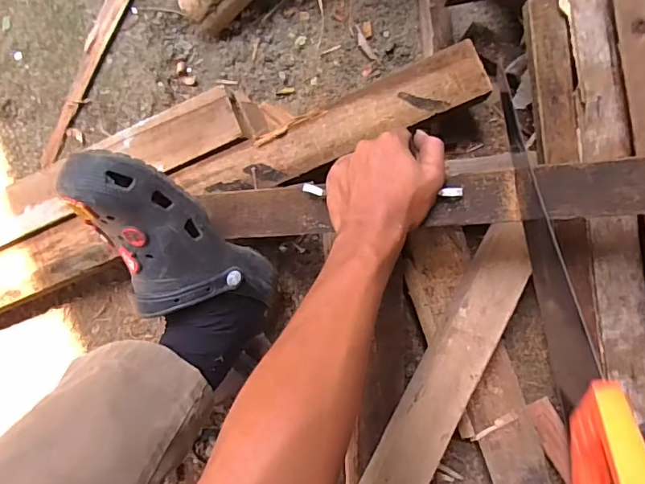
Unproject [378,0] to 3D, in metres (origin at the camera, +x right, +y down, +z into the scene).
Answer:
(0.070, -0.301, 0.612)

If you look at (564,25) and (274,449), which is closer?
(274,449)

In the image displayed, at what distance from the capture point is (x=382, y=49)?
60.9 cm

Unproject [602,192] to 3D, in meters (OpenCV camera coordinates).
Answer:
(0.231, -0.041, 0.405)

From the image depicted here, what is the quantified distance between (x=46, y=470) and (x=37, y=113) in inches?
18.87

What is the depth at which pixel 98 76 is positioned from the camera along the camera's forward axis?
0.623 metres

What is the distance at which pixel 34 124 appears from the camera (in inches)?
24.96

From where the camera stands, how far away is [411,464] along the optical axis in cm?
49.7

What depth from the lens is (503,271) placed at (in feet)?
1.705

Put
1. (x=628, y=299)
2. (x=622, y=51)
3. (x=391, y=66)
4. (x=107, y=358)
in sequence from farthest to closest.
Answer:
(x=391, y=66)
(x=628, y=299)
(x=622, y=51)
(x=107, y=358)

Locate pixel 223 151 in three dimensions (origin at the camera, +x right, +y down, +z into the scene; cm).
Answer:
(-10.9, -10.0, 54.5)

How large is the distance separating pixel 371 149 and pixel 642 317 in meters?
0.360

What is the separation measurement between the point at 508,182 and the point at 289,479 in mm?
305

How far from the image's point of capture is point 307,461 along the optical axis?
24.9 cm

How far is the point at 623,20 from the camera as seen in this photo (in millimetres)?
465

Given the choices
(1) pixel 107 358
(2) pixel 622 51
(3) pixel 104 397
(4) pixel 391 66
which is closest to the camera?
(3) pixel 104 397

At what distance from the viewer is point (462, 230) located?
0.562m

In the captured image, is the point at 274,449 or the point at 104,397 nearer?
the point at 274,449

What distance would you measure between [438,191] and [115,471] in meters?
0.332

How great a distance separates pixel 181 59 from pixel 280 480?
56.4 centimetres

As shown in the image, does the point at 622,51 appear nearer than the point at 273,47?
Yes

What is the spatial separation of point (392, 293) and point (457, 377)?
11.1 centimetres

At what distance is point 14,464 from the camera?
0.326m
